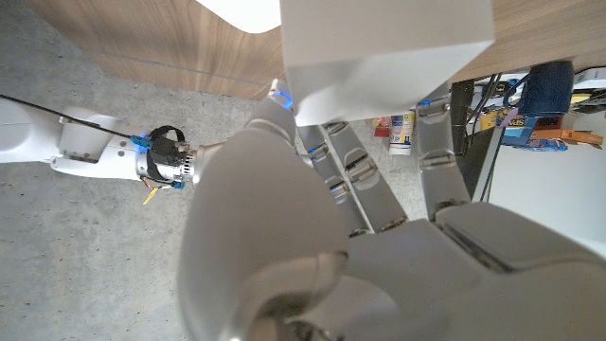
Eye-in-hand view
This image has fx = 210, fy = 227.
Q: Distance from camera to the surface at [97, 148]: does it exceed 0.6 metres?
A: no
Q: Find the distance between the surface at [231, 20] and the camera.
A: 0.243 metres
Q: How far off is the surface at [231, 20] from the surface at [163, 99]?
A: 0.562 metres
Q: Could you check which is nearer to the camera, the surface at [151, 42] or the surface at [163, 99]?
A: the surface at [151, 42]
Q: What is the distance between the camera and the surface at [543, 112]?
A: 0.486 metres
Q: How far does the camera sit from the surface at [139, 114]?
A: 0.645 metres
